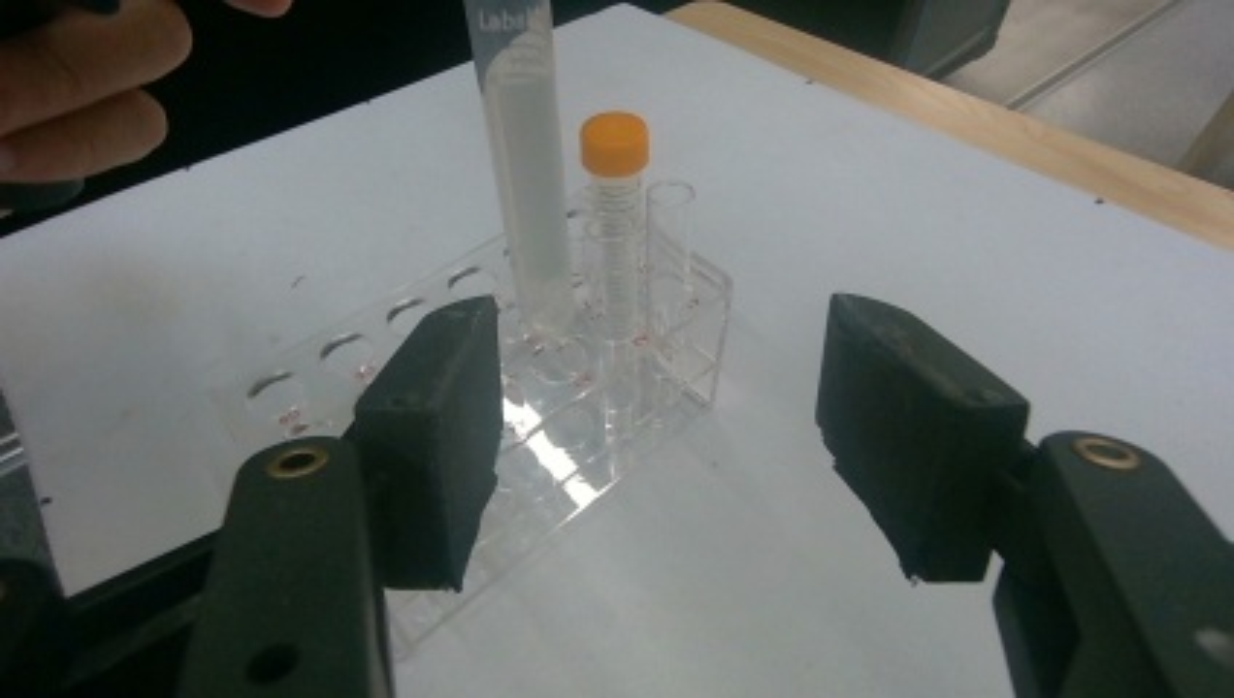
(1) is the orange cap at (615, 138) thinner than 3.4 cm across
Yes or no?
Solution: Yes
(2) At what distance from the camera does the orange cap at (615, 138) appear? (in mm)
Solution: 187 mm
